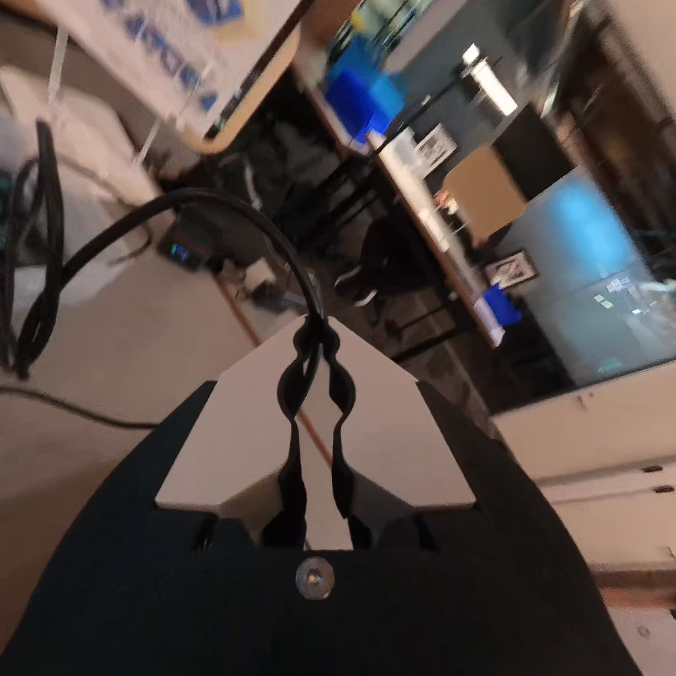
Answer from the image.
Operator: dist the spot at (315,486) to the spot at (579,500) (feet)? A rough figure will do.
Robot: 15 feet
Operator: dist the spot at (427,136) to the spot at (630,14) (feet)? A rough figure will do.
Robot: 6 feet
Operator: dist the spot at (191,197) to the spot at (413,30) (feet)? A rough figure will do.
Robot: 14 feet
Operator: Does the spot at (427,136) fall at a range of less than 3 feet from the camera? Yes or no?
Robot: No
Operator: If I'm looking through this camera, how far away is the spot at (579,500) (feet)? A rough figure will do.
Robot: 13 feet
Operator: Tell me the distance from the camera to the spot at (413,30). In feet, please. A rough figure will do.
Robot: 11 feet
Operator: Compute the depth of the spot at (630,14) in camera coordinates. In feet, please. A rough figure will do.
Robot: 9 feet
